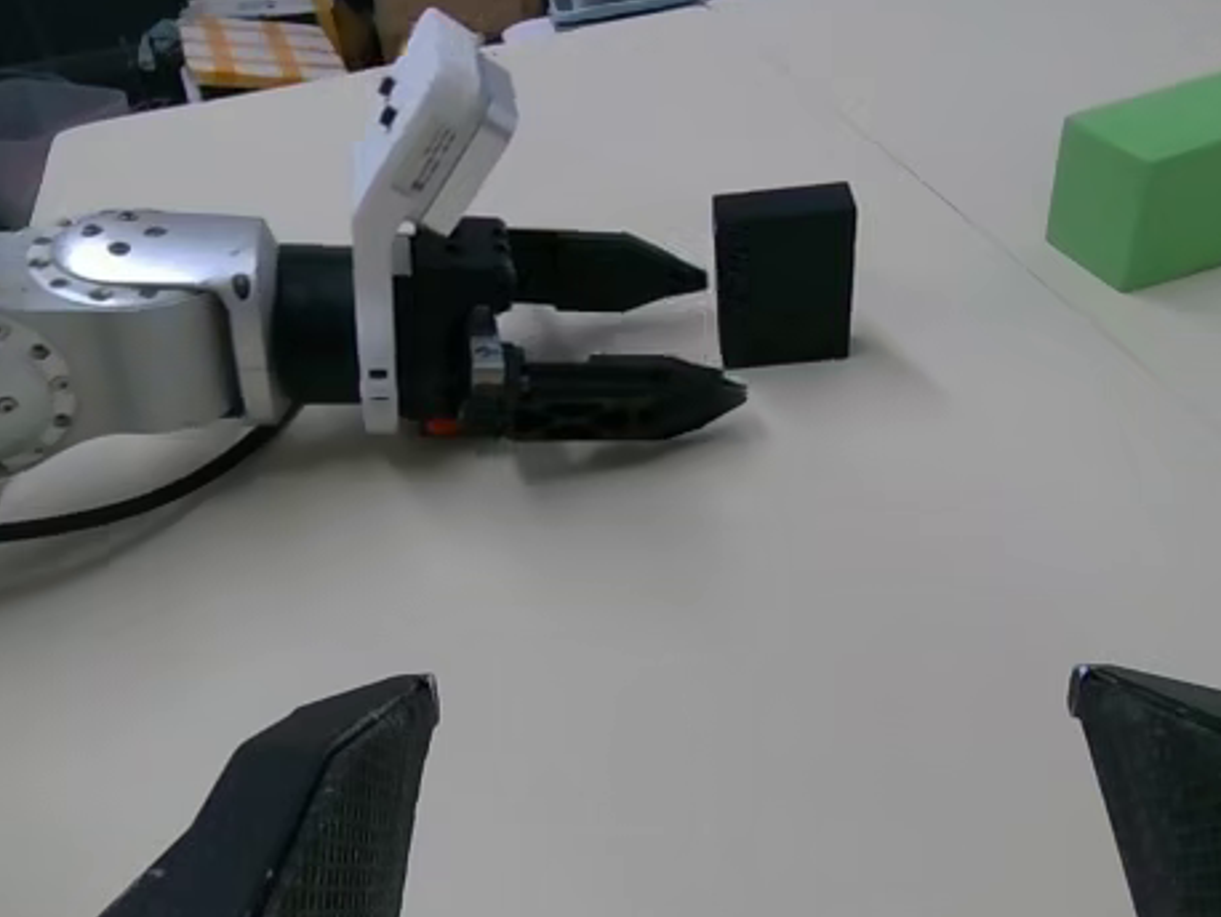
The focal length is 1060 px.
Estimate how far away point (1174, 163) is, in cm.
34.2
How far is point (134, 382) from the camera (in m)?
0.300
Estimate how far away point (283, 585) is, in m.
0.304
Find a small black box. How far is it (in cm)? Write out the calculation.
Position in the image: (785, 243)
Edges: (784, 189), (791, 359)
Size in pixels = √((791 − 784)² + (359 − 189)²) = 170 px
Real size ≈ 5.5 cm
Distance = focal length × real size / size in pixels = 1060 × 5.5 / 170 = 34.3 cm
